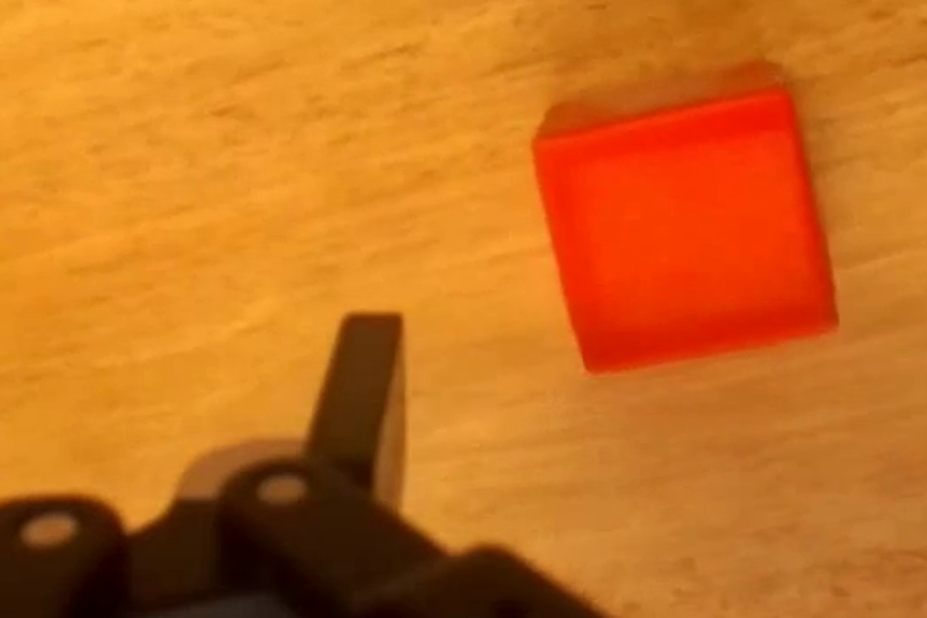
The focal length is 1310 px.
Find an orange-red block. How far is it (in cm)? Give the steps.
Position in the image: (676, 186)
Opposite edges: (552, 248), (812, 193)
Span in pixels = √((812 − 552)² + (248 − 193)²) = 266 px
Physical span ≈ 3.7 cm
Depth = focal length × physical span / span in pixels = 1310 × 3.7 / 266 = 18.2 cm
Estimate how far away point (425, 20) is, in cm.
20.9
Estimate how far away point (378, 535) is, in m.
0.108
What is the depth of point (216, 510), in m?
0.114
